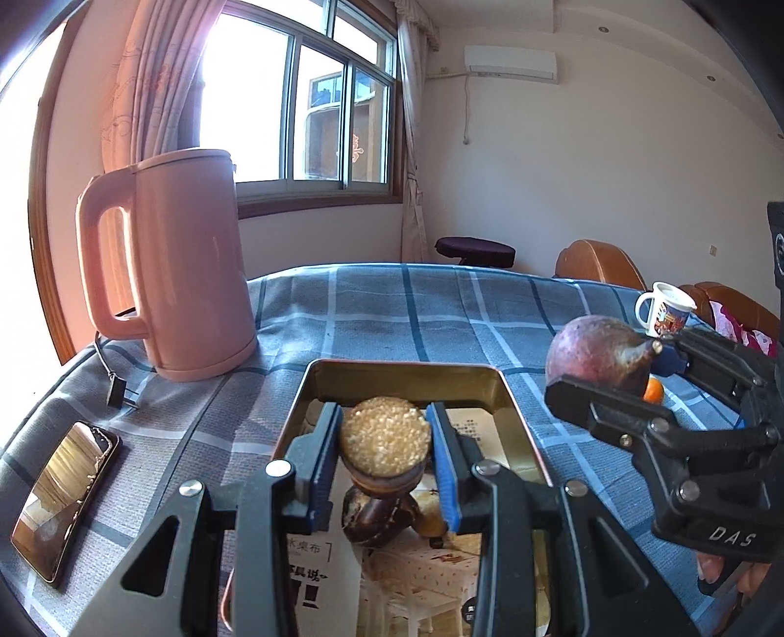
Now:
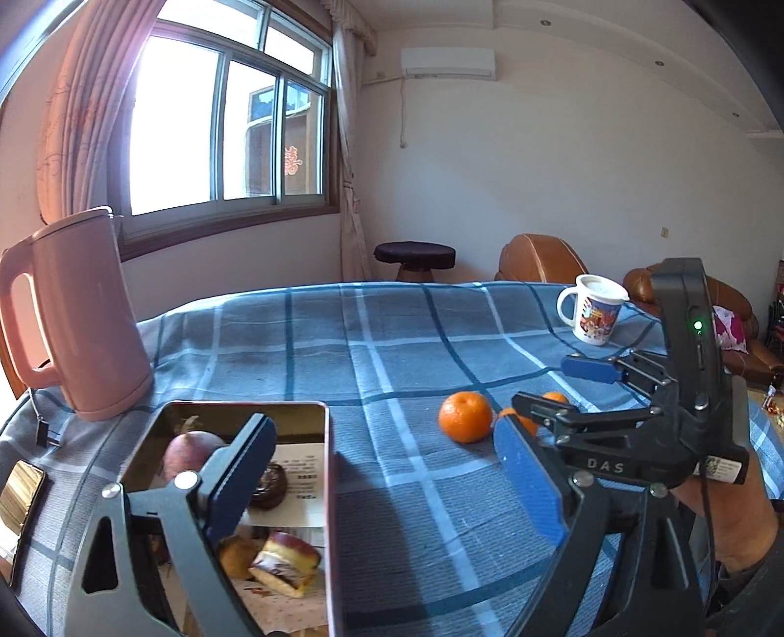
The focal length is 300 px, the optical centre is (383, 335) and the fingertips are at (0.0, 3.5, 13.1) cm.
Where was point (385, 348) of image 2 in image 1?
[503, 329]
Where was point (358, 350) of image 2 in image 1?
[480, 328]
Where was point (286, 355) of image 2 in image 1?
[411, 327]
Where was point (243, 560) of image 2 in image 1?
[442, 526]
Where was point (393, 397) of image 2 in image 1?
[525, 372]
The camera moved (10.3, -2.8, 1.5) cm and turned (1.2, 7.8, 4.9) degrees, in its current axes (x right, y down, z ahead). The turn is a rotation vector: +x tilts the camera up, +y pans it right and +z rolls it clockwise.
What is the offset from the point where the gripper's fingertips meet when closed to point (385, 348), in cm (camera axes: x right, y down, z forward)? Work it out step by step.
Match in image 1: (503, 329)
Lens distortion: too large to triangulate
Estimated depth: about 38.3 cm
Right of the camera = (x - centre x) * depth / focal length = (385 - 383) * 38.3 / 300 = 0.3 cm
Down from the camera = (y - centre y) * depth / focal length = (348 - 335) * 38.3 / 300 = 1.7 cm
Offset = (right, down, depth) - fingertips = (0.3, 1.7, 38.3) - (0.0, 3.5, 13.1) = (0.3, -1.8, 25.2) cm
Between the fingers? no
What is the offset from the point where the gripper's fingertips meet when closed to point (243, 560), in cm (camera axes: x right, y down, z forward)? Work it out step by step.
Match in image 1: (442, 526)
Lens distortion: too large to triangulate
Estimated depth: about 12.1 cm
Right of the camera: about -8.0 cm
Down from the camera: about 12.9 cm
Offset = (right, down, depth) - fingertips = (-8.0, 12.9, 12.1) - (0.0, 3.5, 13.1) = (-8.0, 9.4, -1.0) cm
Between the fingers? no
